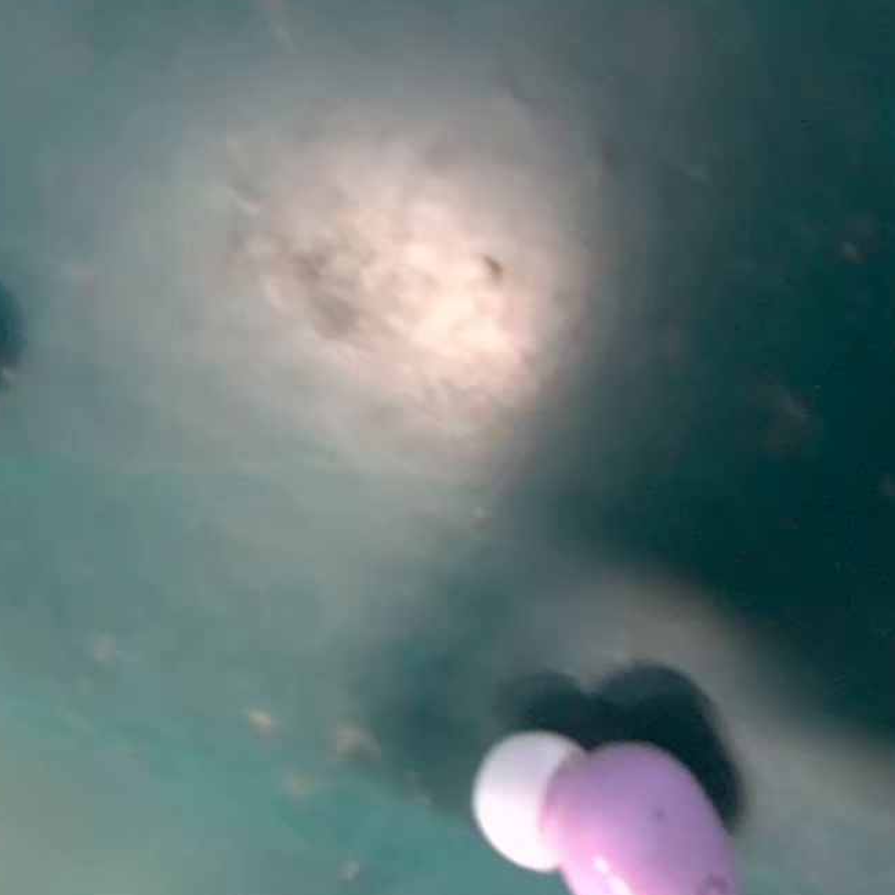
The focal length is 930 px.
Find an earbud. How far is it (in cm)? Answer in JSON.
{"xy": [602, 815], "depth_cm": 8.8}
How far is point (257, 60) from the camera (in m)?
0.08
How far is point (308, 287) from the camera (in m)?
0.09
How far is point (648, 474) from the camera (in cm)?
8.4
